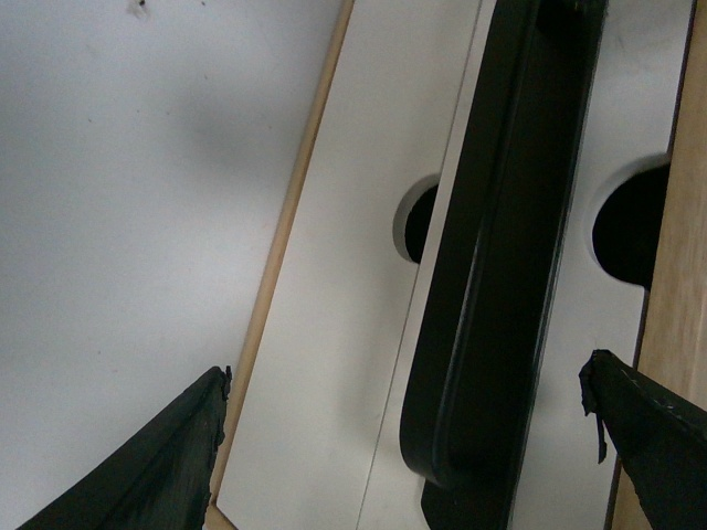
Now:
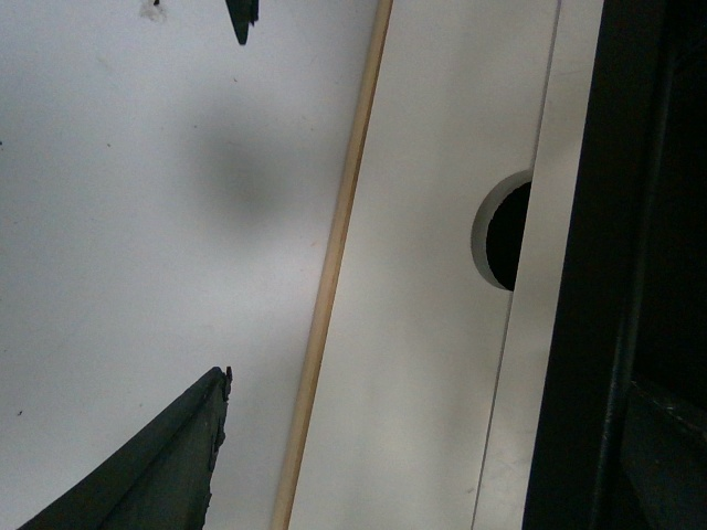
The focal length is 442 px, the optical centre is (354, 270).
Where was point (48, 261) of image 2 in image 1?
[28, 216]
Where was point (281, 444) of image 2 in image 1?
hidden
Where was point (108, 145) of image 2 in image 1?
[90, 121]
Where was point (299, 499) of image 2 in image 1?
[238, 445]
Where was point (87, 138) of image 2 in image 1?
[72, 113]
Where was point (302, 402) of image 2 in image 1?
[245, 363]
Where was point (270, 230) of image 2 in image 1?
[227, 210]
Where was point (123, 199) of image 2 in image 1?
[99, 169]
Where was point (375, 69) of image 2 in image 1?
[328, 80]
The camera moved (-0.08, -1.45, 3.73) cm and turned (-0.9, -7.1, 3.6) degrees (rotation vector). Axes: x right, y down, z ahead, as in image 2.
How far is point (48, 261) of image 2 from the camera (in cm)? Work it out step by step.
Same point in image 1: (28, 216)
Lens distortion: small
With the camera's turn undone = (28, 216) rotated by (0.9, 7.1, -3.6) degrees = (103, 231)
Disparity in x = 103 − 48 = 55 px
Pixels from centre = 103 − 354 = -251 px
Depth = (focal length × move right − pixels from centre × move ahead) ÷ disparity = (442 × (-0.08) − (-251) × 3.73) ÷ 55 = (-35.36 − (-936.23)) ÷ 55 = 900.87 ÷ 55 = 16.4 cm
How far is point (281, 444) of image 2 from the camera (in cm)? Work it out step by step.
Same point in image 1: hidden, so can't triangulate
Depth by eye ≈ 22.5 cm
